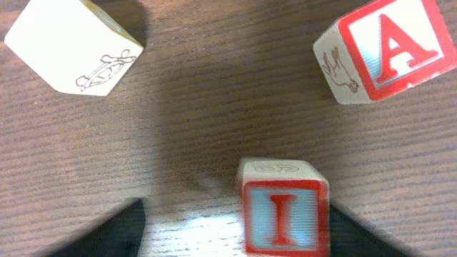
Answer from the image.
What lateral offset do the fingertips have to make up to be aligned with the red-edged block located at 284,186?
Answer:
right: 1.9 cm
